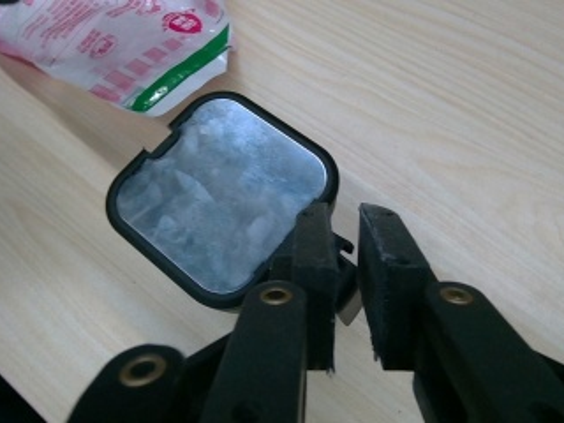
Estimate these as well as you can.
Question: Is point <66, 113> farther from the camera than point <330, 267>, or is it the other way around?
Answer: Point <66, 113>

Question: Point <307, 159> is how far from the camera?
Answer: 148 mm

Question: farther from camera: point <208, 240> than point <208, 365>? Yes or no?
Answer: Yes

